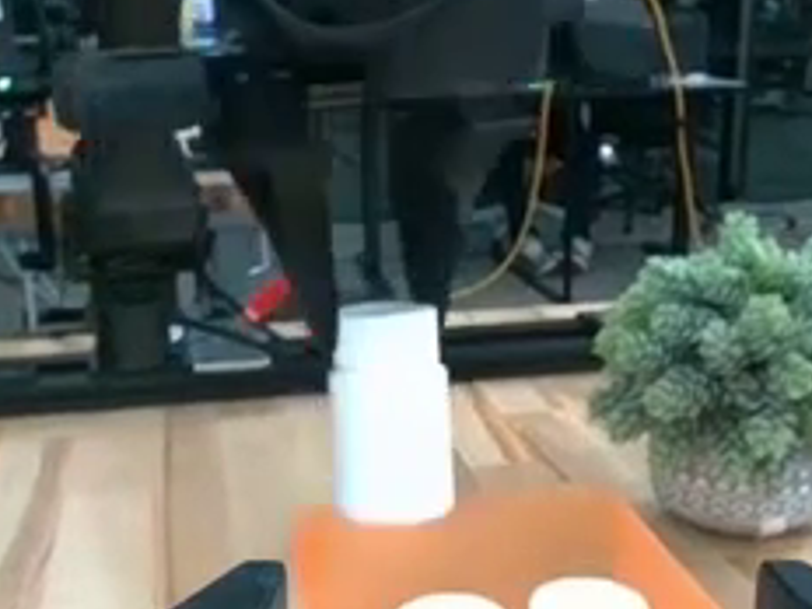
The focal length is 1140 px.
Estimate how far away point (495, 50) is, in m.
0.31
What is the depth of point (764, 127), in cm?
446.7
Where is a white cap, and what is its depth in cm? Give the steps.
Pixel: (386, 330)
Opposite edges: (337, 336), (439, 336)
Size in pixels = 439 - 337 = 102 px
Actual size ~ 3.3 cm
Distance = focal length * actual size / size in pixels = 1140 * 3.3 / 102 = 36.9 cm
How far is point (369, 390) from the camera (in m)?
0.37
